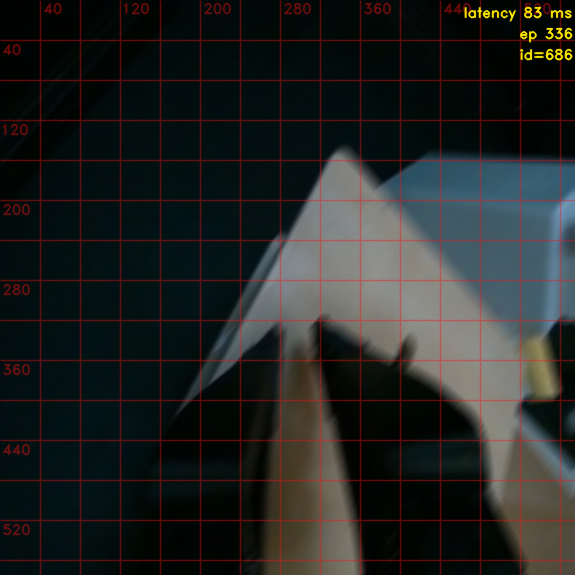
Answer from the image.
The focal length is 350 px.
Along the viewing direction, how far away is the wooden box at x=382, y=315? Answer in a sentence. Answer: It's roughly 0.179 m from the lens.
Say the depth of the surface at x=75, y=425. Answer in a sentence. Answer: The surface at x=75, y=425 sits about 0.218 m away.
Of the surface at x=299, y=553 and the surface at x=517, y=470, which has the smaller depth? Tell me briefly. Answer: Looks like the surface at x=299, y=553.
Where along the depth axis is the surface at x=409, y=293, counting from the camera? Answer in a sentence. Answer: The camera is 0.189 m from the surface at x=409, y=293.
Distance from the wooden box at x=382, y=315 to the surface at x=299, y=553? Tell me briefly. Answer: About 0.091 m.
